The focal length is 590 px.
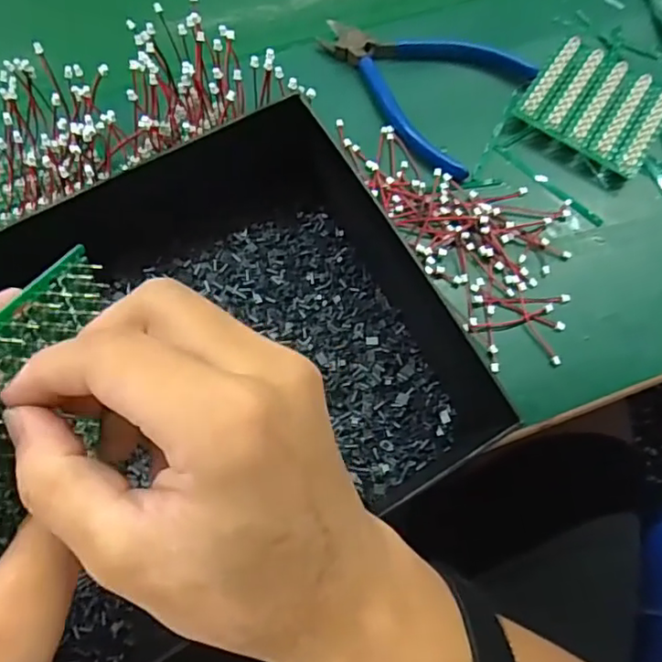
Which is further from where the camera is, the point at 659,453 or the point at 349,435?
the point at 659,453

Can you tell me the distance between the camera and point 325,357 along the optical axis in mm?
294

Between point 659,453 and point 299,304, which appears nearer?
point 299,304

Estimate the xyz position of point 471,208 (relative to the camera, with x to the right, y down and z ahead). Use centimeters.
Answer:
(8.6, -7.6, 36.5)

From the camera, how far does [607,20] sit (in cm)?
43.6

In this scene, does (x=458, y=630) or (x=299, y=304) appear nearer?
(x=458, y=630)

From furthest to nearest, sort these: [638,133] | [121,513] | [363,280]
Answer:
[638,133]
[363,280]
[121,513]

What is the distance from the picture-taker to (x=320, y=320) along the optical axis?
0.981 ft

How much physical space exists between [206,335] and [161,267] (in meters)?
0.154

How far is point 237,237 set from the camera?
0.311 meters

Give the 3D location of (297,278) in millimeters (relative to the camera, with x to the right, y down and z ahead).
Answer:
(-17, -27, 304)

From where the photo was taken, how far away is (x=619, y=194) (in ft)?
1.285

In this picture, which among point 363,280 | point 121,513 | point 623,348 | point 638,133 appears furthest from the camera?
point 638,133

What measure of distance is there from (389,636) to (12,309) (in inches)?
5.80

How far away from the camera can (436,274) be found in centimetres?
35.4

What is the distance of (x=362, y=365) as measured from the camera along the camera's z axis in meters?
0.295

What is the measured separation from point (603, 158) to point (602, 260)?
0.069 m

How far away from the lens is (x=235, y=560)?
144mm

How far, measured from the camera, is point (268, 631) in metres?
0.153

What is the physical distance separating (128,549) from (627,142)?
15.00 inches

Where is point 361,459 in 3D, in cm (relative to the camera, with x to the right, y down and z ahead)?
(1.5, 6.1, 28.1)

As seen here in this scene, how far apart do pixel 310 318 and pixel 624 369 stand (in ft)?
0.604

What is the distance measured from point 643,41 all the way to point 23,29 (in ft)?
2.721
